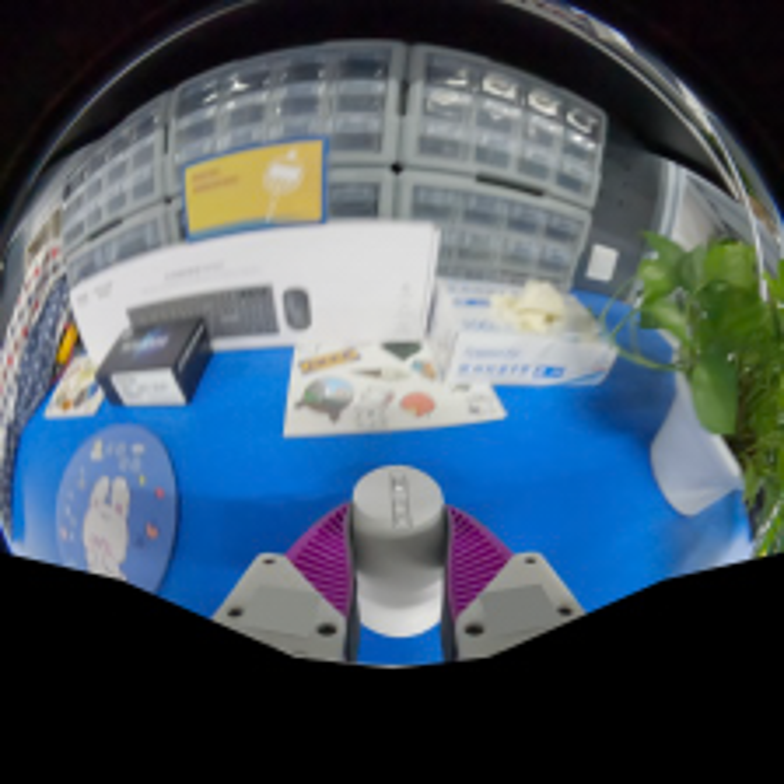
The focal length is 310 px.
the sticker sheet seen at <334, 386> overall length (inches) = 8
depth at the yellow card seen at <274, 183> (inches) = 9
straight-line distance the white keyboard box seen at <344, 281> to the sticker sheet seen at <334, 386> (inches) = 4
